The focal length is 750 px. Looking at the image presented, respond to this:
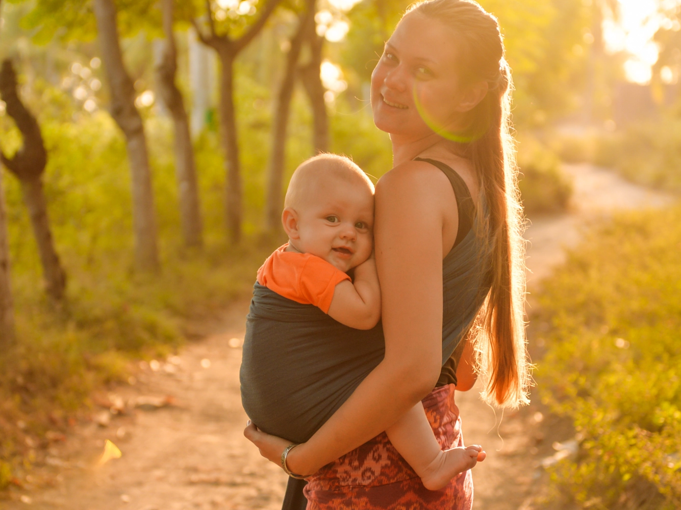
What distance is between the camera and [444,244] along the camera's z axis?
172 cm

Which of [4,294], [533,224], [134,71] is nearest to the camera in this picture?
[4,294]

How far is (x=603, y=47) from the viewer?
5335 cm

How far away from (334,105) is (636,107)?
34848 mm

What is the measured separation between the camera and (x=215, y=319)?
9.06 m

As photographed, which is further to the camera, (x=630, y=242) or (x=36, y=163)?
(x=630, y=242)

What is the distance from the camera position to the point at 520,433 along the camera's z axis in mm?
5790

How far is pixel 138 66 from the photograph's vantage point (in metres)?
37.8

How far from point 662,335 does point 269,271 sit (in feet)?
15.9

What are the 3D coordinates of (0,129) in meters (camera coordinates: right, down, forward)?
(-4.94, -1.83, 10.72)

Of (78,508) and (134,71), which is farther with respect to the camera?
(134,71)

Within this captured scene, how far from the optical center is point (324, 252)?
1725mm

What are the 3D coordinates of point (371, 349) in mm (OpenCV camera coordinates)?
(70, 220, 1755)

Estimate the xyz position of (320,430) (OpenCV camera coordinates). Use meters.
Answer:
(-0.05, 0.41, 1.74)

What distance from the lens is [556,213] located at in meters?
18.5

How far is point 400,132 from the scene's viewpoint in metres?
1.85

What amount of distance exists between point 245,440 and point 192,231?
6.37 metres

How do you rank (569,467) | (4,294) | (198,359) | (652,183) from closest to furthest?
(569,467) < (4,294) < (198,359) < (652,183)

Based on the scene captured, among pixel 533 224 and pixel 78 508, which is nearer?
pixel 78 508

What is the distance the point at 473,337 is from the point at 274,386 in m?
0.63

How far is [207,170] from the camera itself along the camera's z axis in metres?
14.3

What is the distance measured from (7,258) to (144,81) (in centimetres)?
4147

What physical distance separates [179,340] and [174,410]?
184 cm
